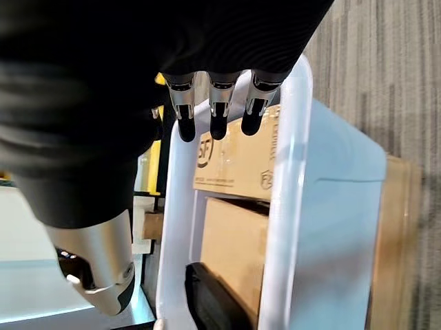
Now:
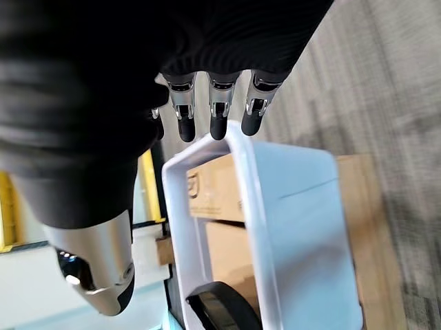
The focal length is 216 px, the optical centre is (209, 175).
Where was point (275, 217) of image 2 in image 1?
[311, 201]
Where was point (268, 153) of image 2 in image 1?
[322, 116]
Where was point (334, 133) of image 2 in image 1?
[382, 134]
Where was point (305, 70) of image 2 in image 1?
[365, 57]
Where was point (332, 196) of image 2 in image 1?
[373, 200]
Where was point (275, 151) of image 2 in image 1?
[330, 118]
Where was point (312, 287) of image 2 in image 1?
[326, 301]
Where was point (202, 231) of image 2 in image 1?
[200, 207]
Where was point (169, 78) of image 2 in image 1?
on the gripper
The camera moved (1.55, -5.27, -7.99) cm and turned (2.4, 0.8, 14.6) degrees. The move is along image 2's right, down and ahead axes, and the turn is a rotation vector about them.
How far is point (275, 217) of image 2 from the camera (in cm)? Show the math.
Match in image 1: (311, 201)
Lens distortion: small
Without the rotation = (311, 201) rotated by (-2.4, -0.8, -14.6) degrees = (312, 184)
Shift in x = 312 - 275 = 37 px
Pixels from centre = 312 - 209 = 103 px
Depth = (focal length * move right - pixels from centre * move ahead) / shift = (216 * 1.55 - 103 * (-7.99)) / 37 = (334.8 - (-822.97)) / 37 = 1157.77 / 37 = 31.3 cm
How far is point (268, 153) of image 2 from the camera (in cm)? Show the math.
Match in image 1: (322, 116)
Lens distortion: small
Without the rotation = (322, 116) rotated by (-2.4, -0.8, -14.6) degrees = (300, 100)
Shift in y = 100 - 153 = -53 px
Pixels from centre = 100 - 175 = -75 px
Depth = (focal length * move down - pixels from centre * move ahead) / shift = (216 * (-5.27) - (-75) * (-7.99)) / (-53) = (-1138.32 - 599.25) / (-53) = -1737.57 / (-53) = 32.8 cm
